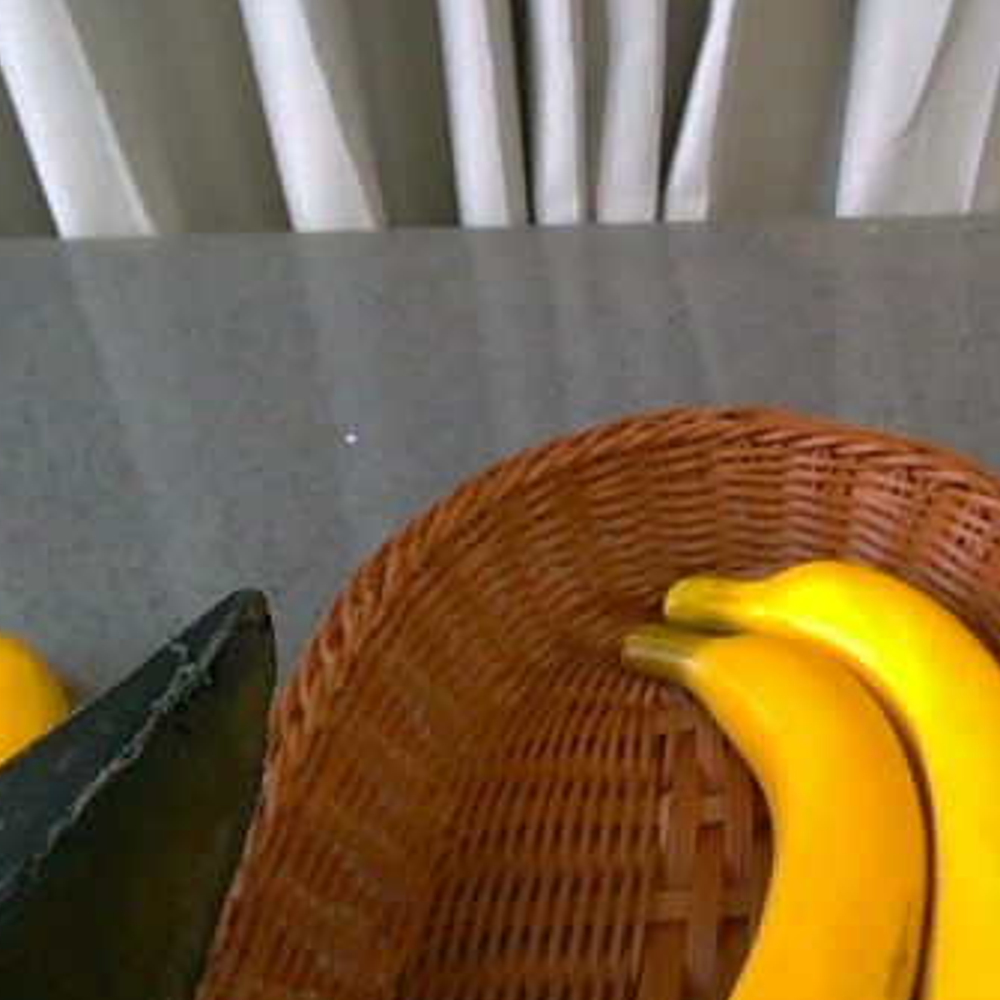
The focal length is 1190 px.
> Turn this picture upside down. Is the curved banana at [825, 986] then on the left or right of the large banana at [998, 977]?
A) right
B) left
A)
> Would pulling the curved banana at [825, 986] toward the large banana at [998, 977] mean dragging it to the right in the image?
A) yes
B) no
A)
